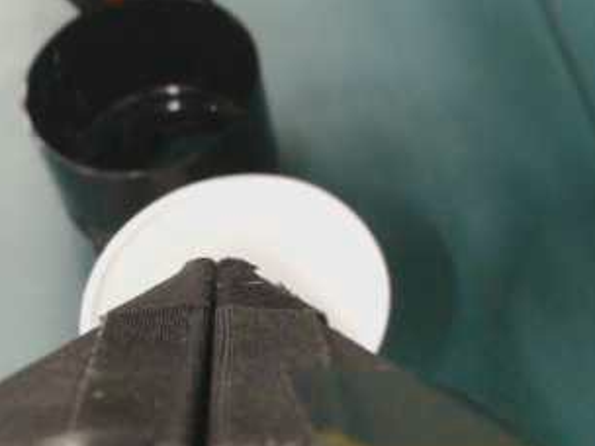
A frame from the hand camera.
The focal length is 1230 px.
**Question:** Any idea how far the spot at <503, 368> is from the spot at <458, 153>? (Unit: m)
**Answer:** 0.084

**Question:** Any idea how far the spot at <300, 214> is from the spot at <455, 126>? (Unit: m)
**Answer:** 0.114

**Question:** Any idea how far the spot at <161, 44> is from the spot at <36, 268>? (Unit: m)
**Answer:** 0.085

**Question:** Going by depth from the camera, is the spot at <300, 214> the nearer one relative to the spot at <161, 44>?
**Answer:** yes

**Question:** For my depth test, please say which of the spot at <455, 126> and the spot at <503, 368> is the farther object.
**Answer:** spot at <455, 126>

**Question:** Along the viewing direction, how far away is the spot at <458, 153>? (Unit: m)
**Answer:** 0.415

